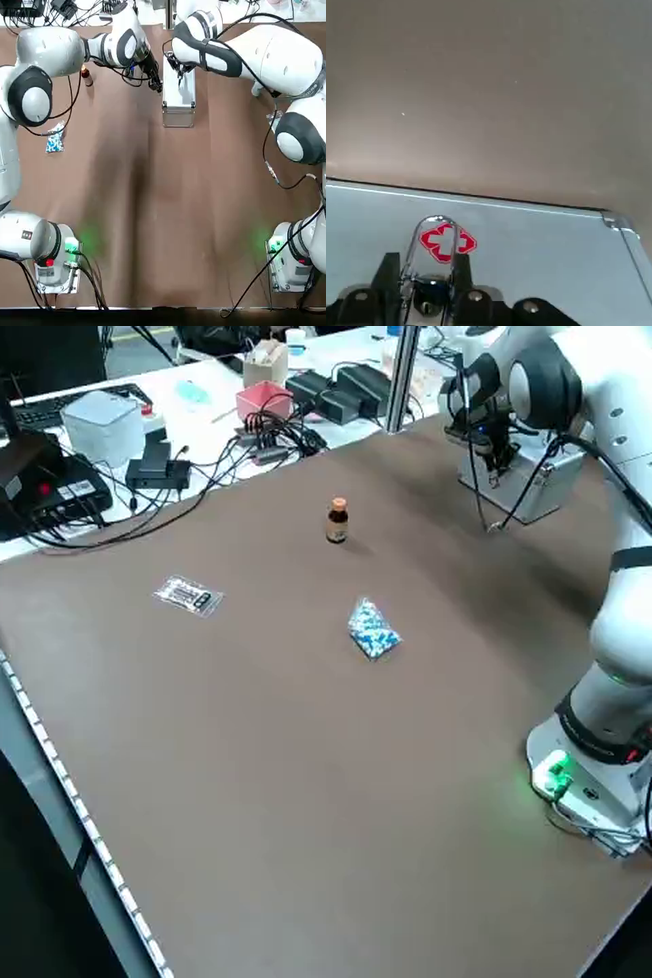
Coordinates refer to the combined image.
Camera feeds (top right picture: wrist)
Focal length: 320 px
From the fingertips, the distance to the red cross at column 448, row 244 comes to 1.5 in.
